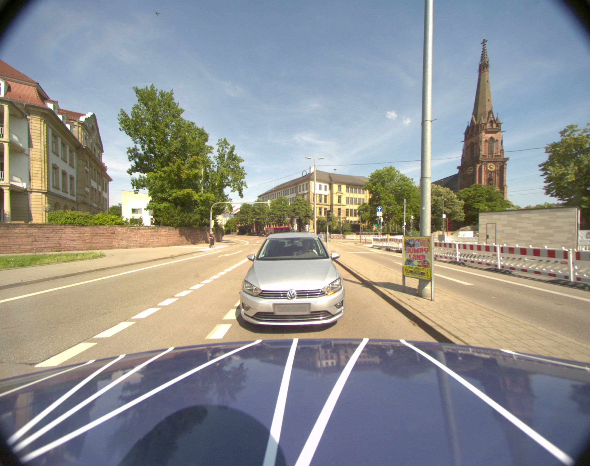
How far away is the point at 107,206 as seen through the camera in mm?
52691

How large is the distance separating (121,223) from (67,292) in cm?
1651

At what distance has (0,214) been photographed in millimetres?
22165

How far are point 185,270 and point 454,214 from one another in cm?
7155

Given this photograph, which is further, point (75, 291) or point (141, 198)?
point (141, 198)

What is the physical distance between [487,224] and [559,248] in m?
3.14

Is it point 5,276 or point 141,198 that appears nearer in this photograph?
point 5,276

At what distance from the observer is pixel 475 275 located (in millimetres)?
8014

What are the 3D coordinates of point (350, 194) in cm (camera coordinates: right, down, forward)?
(2005, -1512, 7633)

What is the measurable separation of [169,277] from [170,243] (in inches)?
720

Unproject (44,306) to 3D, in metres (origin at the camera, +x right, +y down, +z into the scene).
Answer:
(-6.31, 1.77, 5.19)

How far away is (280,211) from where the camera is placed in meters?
70.7

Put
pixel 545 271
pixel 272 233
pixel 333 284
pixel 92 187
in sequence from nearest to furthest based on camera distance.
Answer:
pixel 333 284
pixel 545 271
pixel 92 187
pixel 272 233

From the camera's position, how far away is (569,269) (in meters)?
10.4

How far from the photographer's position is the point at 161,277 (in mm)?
8370

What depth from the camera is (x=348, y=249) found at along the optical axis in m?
20.9

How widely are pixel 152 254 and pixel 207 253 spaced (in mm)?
3953

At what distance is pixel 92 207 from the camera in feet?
122

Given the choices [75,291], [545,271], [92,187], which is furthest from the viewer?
[92,187]

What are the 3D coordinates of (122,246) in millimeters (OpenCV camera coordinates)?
(-16546, 1082, 19766)

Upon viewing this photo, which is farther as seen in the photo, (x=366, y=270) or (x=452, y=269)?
(x=452, y=269)

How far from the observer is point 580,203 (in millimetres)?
35025

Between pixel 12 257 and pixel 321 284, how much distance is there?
66.8 feet
